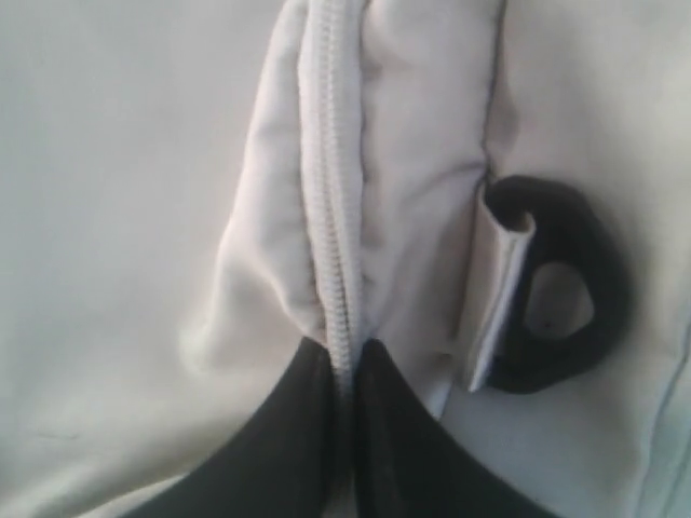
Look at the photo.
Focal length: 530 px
- distant one of the point at <249, 494>, the point at <353, 365>: The point at <353, 365>.
- the point at <373, 453> / the point at <249, 494> distance: 20 mm.
- estimated depth of the point at <267, 482>: 65 mm.
- camera-nearest of the point at <344, 434> and the point at <373, 453>: The point at <373, 453>.
- d(the point at <374, 413>, the point at <267, 482>): 25 mm.
- camera depth of the point at <374, 413>: 85 mm.
- the point at <354, 411> depth value: 97 mm.
